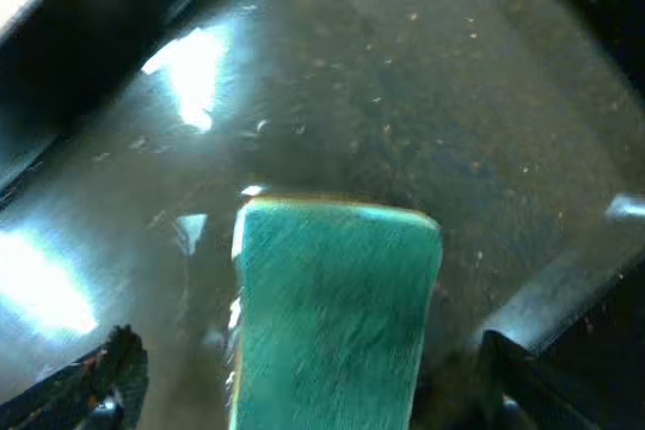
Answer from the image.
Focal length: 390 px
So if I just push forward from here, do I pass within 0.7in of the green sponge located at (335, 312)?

yes

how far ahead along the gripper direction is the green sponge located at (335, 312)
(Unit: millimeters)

about 12mm

